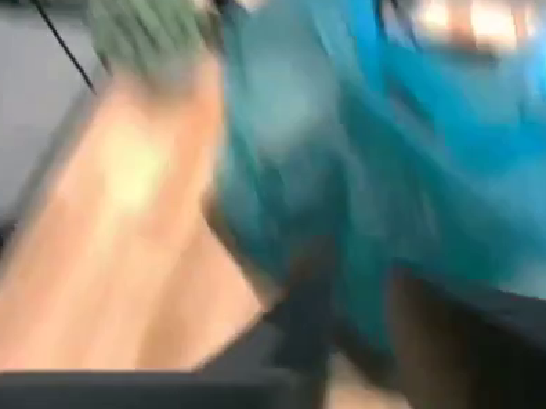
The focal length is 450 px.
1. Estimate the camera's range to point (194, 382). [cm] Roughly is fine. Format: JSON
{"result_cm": 4}
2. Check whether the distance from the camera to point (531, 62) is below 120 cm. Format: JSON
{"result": true}
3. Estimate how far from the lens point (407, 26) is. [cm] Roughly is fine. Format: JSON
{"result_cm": 71}
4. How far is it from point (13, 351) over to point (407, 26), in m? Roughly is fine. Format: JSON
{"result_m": 0.70}
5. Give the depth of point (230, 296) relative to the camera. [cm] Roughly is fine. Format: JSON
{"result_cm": 52}
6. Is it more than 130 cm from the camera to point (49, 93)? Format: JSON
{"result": true}
